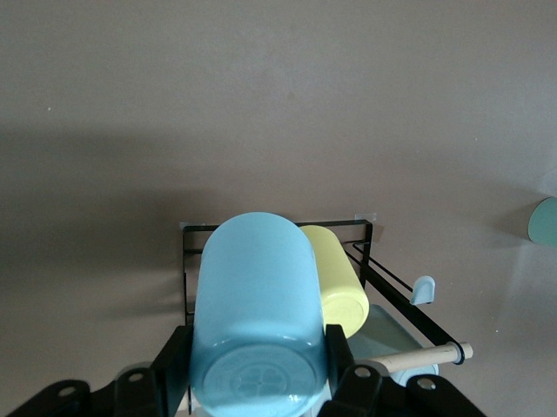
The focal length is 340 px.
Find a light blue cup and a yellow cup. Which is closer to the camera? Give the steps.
Light blue cup: at (258, 364), depth ≈ 12.6 cm
Yellow cup: at (345, 303), depth ≈ 26.1 cm
Comparison: 12.6 < 26.1
Closer: light blue cup
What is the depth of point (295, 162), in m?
0.386
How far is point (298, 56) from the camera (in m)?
0.352
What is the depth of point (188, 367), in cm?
14.2
